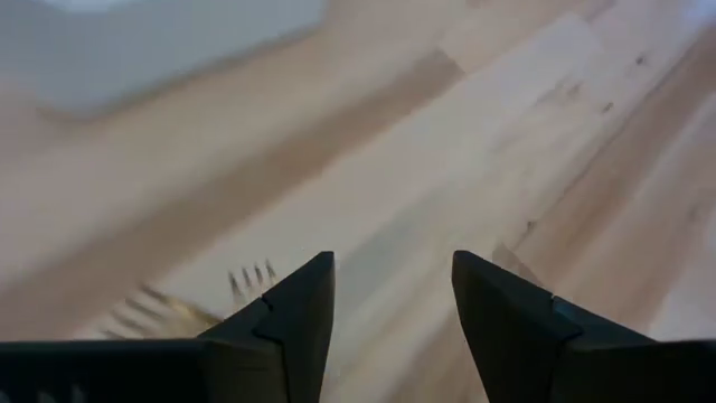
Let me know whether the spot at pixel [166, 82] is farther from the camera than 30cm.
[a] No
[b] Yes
a
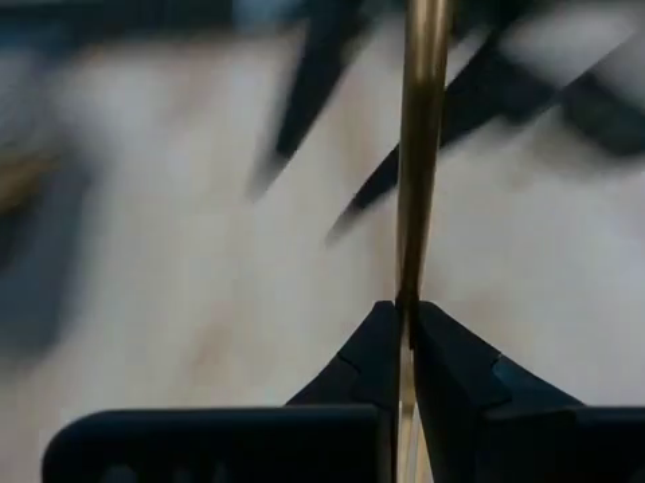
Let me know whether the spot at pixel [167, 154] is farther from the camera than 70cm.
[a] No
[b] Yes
a
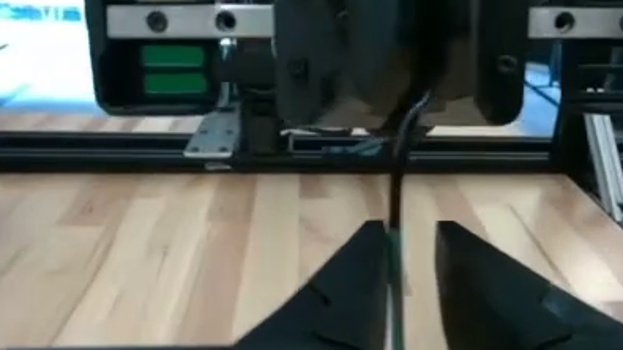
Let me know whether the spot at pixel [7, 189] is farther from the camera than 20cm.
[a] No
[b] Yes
b
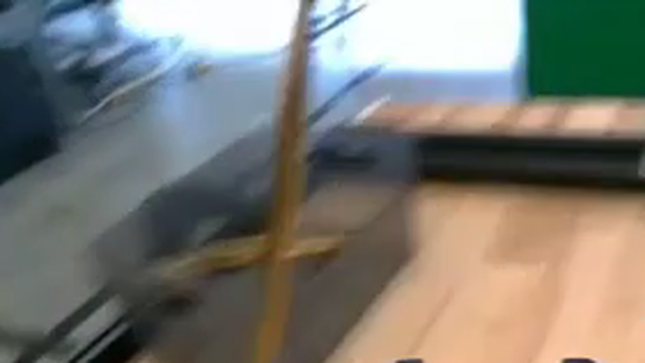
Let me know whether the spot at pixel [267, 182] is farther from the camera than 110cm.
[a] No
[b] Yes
a
